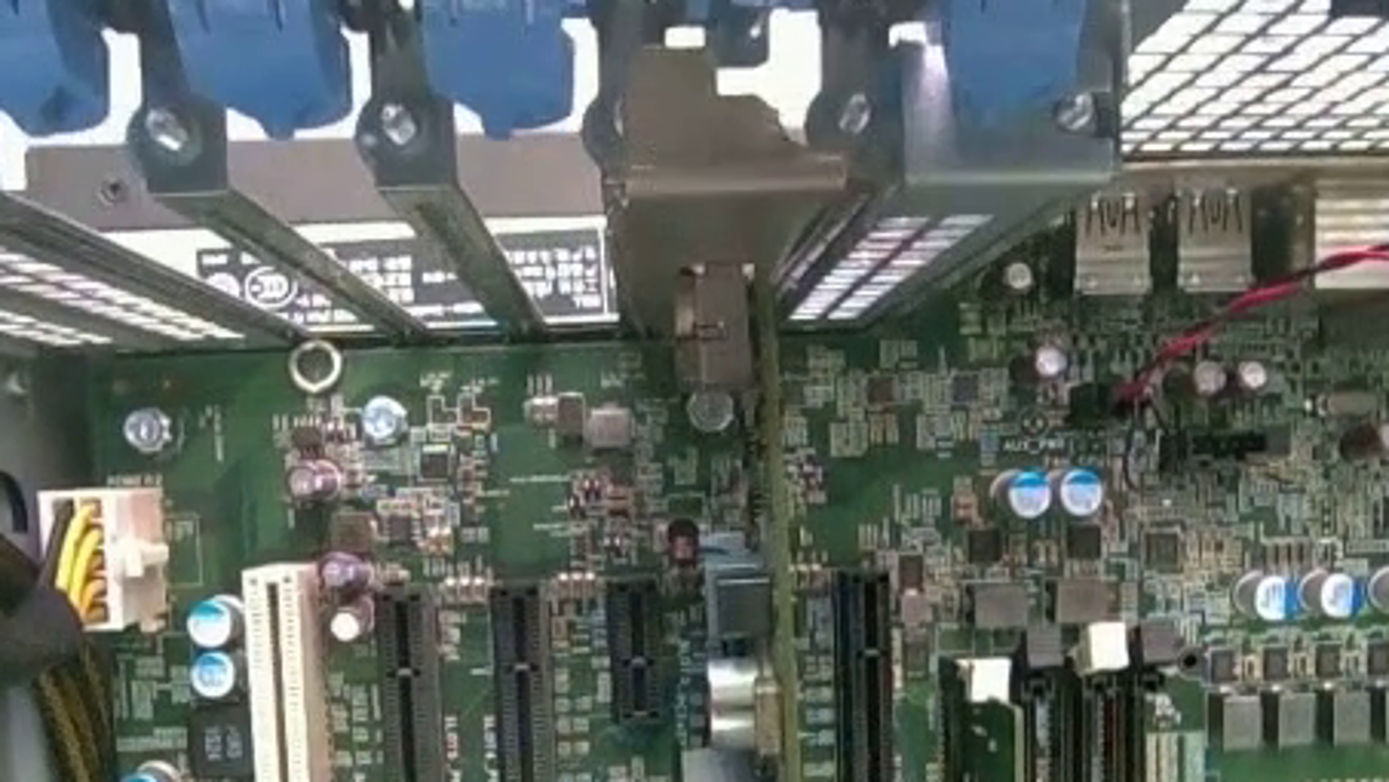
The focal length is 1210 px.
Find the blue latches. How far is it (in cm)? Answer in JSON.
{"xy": [479, 19], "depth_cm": 9.4}
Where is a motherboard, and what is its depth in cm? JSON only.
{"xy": [1255, 433], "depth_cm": 21.5}
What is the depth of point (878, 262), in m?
0.150
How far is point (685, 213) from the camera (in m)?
0.118
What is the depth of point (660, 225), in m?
0.124
